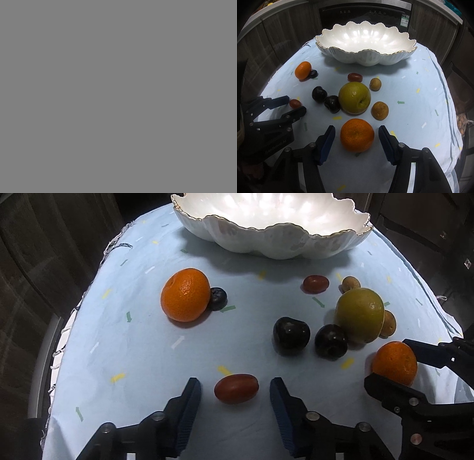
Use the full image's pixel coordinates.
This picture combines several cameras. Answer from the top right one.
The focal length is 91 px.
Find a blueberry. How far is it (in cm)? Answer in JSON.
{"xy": [313, 74], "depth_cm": 18.8}
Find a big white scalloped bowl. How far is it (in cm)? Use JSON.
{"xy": [366, 59], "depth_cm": 14.8}
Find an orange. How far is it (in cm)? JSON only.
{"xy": [357, 134], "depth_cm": 9.4}
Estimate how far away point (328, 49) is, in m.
0.148
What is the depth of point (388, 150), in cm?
7.3
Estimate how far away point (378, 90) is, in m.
0.169
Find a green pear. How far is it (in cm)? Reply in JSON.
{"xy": [355, 97], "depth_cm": 11.6}
